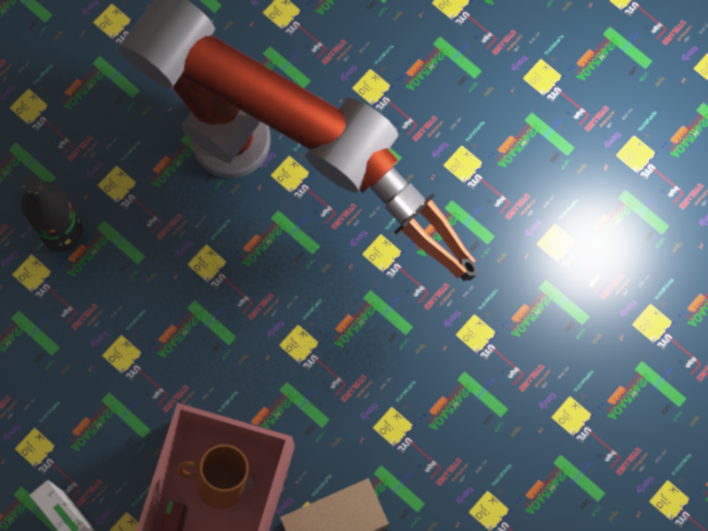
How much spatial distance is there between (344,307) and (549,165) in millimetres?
447

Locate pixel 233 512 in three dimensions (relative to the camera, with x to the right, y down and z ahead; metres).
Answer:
(-0.206, 0.422, 3.184)

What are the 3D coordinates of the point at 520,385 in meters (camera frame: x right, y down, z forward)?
(0.289, 0.208, 3.235)

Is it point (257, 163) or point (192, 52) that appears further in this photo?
point (257, 163)

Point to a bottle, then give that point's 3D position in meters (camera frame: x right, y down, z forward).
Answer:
(50, 214), at (-0.504, -0.085, 3.101)

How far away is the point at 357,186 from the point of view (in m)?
3.051

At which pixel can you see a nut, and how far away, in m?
(468, 269), 3.106 m

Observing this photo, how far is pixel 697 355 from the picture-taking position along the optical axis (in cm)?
324.6

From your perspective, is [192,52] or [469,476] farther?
[469,476]

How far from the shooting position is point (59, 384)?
3.241 meters

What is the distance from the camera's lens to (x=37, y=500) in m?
3.024

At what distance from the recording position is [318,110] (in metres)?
3.028

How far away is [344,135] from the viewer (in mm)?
3035

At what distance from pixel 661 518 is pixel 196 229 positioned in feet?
3.121

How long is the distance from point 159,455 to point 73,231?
416 mm

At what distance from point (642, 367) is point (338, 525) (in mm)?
600

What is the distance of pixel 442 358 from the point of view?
3.247m

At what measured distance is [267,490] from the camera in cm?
319.2

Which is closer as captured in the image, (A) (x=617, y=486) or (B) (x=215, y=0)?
(A) (x=617, y=486)
